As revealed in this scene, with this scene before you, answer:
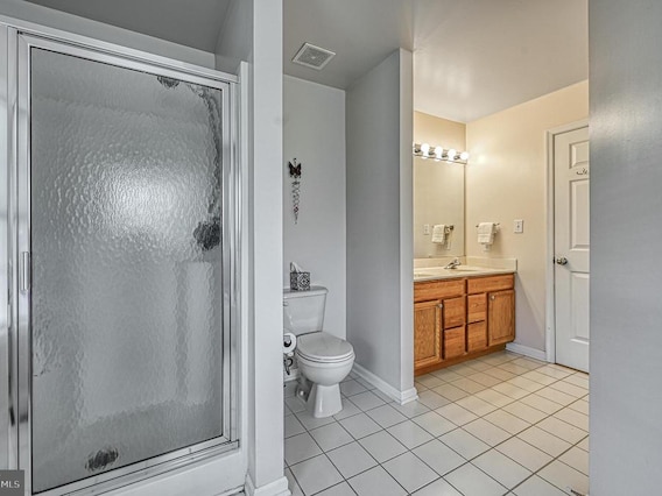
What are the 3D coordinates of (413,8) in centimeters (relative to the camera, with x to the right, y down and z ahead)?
(46, -134, 174)

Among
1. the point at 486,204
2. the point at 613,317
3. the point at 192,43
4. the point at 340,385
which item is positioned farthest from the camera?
the point at 486,204

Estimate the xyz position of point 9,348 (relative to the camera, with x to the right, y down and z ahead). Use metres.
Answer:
(-1.10, 0.35, 1.00)

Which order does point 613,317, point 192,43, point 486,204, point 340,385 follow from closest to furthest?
point 613,317 → point 192,43 → point 340,385 → point 486,204

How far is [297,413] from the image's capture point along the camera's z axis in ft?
6.50

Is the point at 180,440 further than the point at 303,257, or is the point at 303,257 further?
the point at 303,257

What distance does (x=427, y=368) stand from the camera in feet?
8.31

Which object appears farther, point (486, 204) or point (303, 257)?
point (486, 204)

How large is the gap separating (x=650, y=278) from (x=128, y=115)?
1.97m

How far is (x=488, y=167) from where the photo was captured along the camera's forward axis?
3.27 meters

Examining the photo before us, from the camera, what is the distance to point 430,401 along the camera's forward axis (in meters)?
2.15

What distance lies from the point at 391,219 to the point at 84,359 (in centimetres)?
184

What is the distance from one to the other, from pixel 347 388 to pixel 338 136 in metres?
2.06

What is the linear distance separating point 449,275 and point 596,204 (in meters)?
1.41

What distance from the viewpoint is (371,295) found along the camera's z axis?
241cm

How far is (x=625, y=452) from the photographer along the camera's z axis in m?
1.13

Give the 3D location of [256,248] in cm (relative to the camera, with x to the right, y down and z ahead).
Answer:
(-31, 0, 127)

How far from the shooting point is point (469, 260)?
342 cm

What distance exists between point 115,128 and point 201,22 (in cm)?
105

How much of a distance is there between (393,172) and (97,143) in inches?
66.4

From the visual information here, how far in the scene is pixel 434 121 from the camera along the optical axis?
3.25 m

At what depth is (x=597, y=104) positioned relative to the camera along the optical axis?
4.02ft
